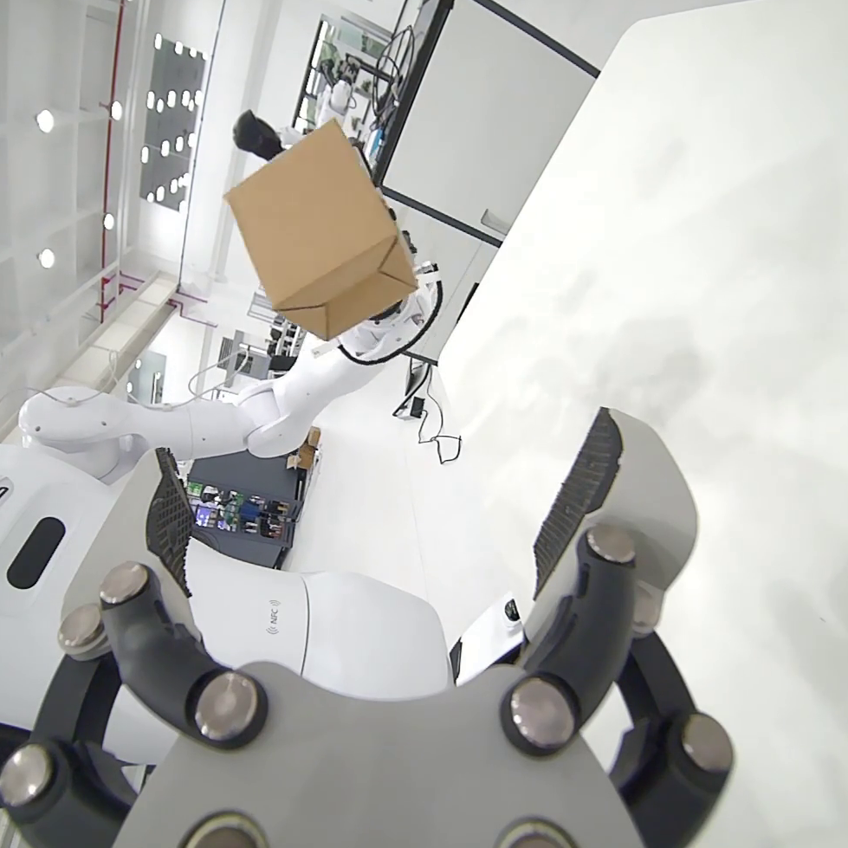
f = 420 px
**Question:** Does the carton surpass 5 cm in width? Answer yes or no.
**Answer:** yes

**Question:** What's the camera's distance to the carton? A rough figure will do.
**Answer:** about 23 cm

